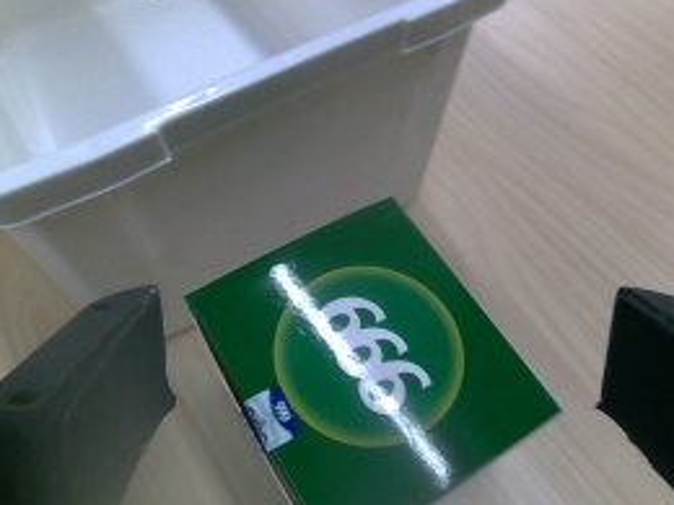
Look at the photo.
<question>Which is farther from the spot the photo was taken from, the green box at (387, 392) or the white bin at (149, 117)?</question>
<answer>The green box.</answer>
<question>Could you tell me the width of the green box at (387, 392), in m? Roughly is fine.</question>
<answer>0.07 meters.</answer>
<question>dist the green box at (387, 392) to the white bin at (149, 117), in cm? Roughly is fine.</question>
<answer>9 centimeters.</answer>
